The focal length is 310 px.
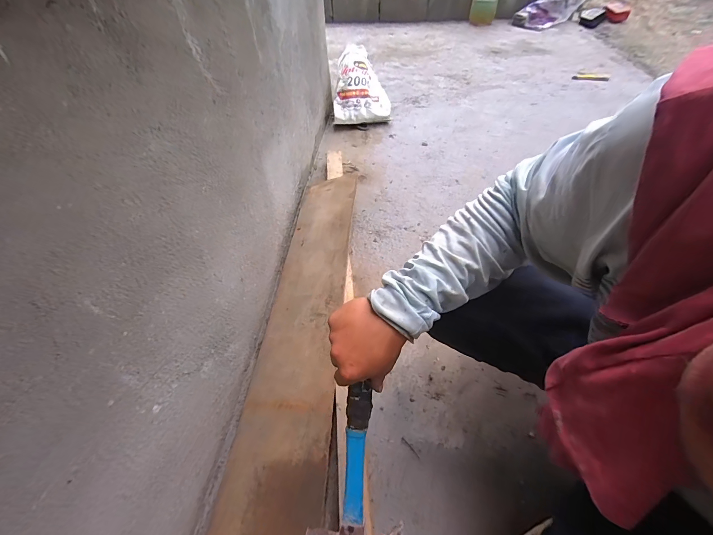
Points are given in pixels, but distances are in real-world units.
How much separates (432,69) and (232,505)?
2.083m

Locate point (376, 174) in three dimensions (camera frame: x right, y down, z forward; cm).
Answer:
(7.7, -34.9, 116.8)

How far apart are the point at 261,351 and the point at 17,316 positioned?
49.9cm

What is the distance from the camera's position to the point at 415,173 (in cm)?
116.3

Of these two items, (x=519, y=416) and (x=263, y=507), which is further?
(x=519, y=416)

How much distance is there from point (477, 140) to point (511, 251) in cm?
108.4

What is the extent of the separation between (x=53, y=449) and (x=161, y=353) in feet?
0.472

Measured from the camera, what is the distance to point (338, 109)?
4.424ft

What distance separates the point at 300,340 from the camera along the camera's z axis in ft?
2.285

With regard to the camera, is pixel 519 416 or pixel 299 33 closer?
pixel 519 416

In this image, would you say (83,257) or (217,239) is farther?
(217,239)

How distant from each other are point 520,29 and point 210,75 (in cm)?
246.3

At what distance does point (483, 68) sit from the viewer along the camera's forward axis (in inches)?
68.42

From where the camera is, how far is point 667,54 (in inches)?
74.14

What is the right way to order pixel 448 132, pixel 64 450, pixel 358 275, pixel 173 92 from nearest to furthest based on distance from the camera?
pixel 64 450
pixel 173 92
pixel 358 275
pixel 448 132

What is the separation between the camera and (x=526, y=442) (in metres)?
0.582

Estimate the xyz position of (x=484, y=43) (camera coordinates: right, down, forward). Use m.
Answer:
(0.821, -1.441, 1.994)

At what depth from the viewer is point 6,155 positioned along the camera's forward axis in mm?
244

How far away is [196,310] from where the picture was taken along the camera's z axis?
0.499 metres

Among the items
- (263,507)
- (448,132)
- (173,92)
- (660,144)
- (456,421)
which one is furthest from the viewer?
(448,132)

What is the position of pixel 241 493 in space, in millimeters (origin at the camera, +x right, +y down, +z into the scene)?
(-200, 396, 542)

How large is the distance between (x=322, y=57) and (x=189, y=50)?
3.007ft

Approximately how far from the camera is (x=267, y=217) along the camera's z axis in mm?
771
